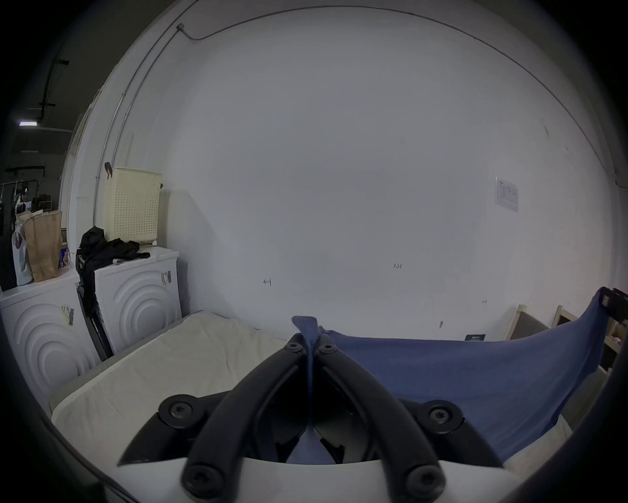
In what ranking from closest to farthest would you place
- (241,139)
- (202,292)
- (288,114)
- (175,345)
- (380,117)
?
1. (175,345)
2. (380,117)
3. (288,114)
4. (241,139)
5. (202,292)

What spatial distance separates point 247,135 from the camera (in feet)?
2.93

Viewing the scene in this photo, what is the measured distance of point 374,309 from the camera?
87.9 centimetres

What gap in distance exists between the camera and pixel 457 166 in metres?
0.70

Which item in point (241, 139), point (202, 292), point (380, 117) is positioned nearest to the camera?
point (380, 117)

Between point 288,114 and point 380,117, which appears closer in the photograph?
point 380,117

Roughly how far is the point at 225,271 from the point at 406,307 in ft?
3.34

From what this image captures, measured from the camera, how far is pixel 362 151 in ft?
2.61

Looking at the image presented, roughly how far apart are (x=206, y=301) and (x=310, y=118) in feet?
4.18

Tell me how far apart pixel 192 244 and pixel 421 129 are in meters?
1.51

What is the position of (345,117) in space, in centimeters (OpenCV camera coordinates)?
(15.8, -68.8, 78.2)

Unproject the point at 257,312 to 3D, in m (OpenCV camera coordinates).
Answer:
(-0.325, 0.347, 1.011)

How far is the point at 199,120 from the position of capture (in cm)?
94.6

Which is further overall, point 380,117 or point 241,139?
point 241,139

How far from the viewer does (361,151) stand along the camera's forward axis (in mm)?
795

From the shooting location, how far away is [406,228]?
2.641ft

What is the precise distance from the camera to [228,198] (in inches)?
37.92

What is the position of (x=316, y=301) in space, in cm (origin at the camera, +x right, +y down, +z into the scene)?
(1.3, 25.1, 93.1)

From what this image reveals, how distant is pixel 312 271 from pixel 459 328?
0.91 meters

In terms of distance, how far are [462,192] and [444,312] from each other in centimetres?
63.5

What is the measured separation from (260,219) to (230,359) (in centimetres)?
68.7

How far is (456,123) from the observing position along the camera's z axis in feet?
2.15

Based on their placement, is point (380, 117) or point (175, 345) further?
point (380, 117)
